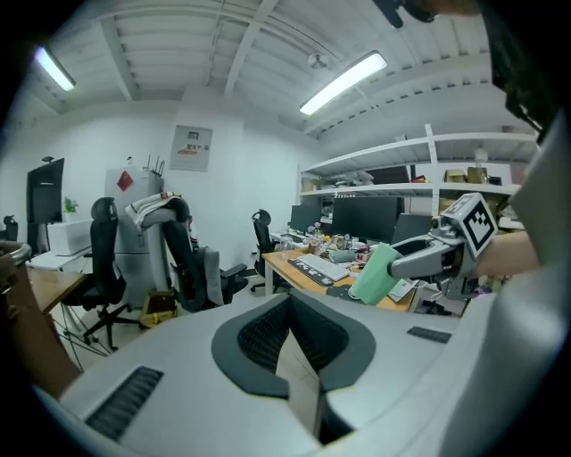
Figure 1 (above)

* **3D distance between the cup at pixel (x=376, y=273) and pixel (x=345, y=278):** 2 ft
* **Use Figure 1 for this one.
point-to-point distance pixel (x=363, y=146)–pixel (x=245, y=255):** 9 ft
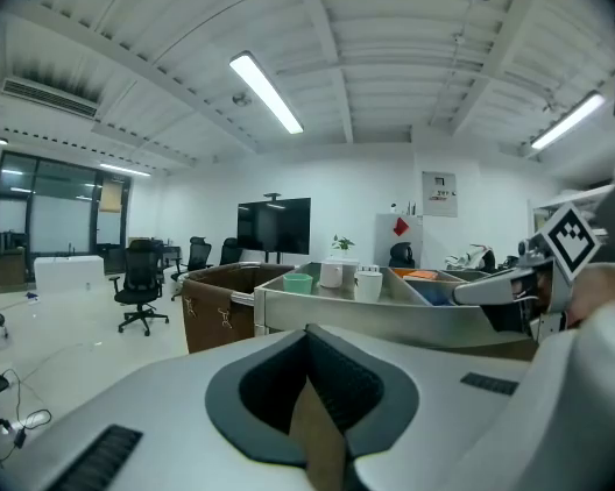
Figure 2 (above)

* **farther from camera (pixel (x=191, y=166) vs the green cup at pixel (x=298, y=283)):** Pixel (x=191, y=166)
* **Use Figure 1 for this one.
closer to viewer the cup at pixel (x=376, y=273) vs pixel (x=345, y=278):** The cup at pixel (x=376, y=273)
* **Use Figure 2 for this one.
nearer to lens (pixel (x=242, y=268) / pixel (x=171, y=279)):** Pixel (x=242, y=268)
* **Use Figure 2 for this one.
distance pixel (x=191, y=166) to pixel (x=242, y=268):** 13 ft
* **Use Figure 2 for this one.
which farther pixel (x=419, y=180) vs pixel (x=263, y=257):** Pixel (x=263, y=257)
